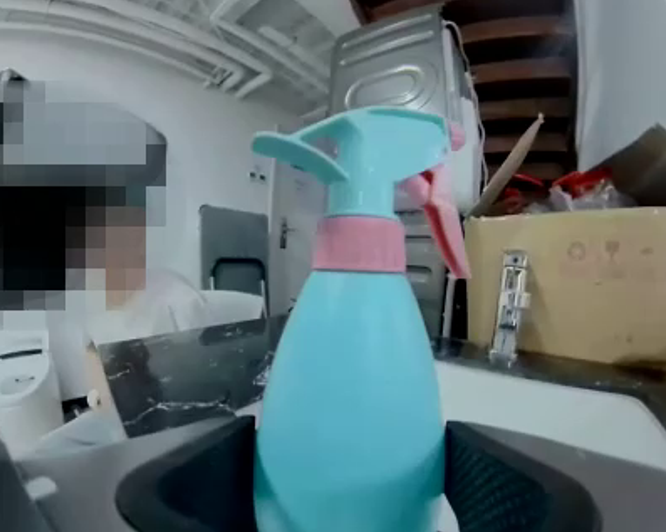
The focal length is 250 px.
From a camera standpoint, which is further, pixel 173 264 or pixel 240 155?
pixel 240 155

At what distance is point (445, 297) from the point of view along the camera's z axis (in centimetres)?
70.9

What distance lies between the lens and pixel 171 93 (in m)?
1.692

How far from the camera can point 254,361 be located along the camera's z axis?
32.9 cm

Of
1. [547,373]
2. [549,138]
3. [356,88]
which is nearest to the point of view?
[547,373]

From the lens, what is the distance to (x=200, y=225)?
1836 millimetres

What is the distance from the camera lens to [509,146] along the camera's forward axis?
159.1cm

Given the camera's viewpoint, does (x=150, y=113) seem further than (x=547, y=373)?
Yes

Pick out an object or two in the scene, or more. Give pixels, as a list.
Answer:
- bottle (353,428)

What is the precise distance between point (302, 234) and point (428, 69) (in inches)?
89.57

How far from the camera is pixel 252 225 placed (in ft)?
7.141

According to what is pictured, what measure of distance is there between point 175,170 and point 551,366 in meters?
2.360

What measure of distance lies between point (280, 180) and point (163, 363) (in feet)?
8.361

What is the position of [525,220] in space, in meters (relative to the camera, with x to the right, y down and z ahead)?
(0.322, -0.085, 0.364)

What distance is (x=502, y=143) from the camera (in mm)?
1622

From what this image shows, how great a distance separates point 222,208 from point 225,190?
304mm

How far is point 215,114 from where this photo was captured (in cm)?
200.3

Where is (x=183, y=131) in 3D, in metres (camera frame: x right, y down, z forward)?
(-1.195, -1.101, 1.817)
